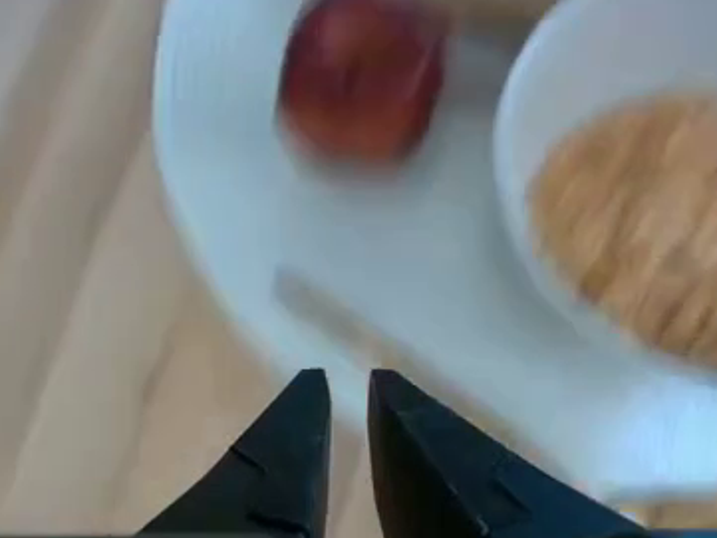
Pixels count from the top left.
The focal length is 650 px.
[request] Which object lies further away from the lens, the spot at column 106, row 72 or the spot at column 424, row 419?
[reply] the spot at column 106, row 72
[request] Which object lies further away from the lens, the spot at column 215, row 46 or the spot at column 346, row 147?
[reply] the spot at column 215, row 46
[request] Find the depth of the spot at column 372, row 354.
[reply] 262 mm
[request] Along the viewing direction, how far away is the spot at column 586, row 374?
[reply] 257 mm
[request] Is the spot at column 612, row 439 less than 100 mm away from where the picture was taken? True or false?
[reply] false
